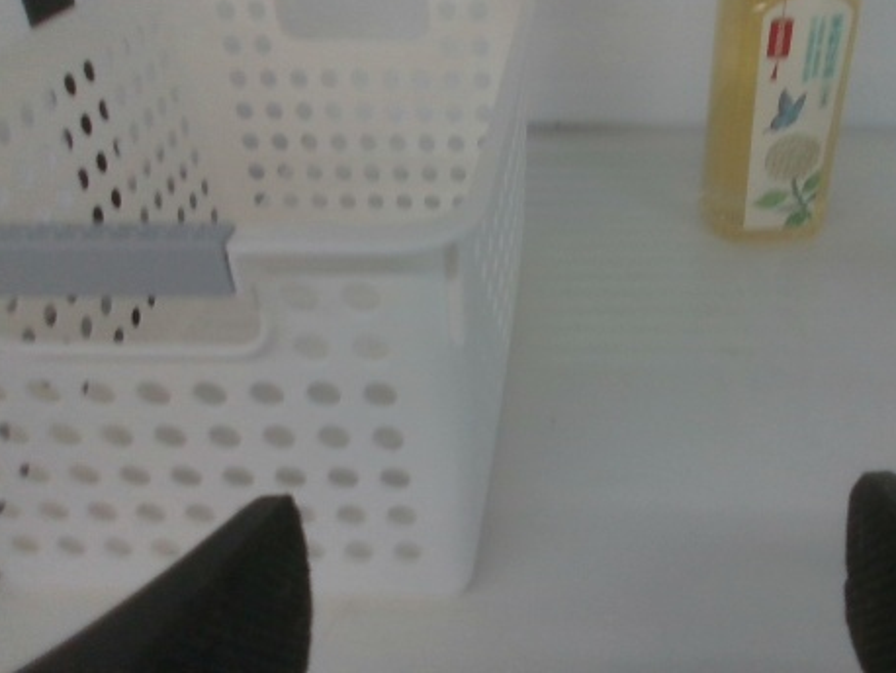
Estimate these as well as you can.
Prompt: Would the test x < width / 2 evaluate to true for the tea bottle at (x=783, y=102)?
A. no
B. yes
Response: A

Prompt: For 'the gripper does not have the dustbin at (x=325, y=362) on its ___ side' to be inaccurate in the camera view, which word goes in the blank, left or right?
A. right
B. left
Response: B

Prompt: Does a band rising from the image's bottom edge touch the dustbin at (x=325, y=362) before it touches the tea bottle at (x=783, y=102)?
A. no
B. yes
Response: B

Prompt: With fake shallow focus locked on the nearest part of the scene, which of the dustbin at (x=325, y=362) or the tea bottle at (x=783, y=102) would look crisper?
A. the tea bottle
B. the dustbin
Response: B

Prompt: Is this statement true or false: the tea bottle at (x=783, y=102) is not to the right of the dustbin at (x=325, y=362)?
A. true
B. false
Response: B

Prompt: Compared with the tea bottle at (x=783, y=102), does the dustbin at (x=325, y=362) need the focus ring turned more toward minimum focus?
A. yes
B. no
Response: A

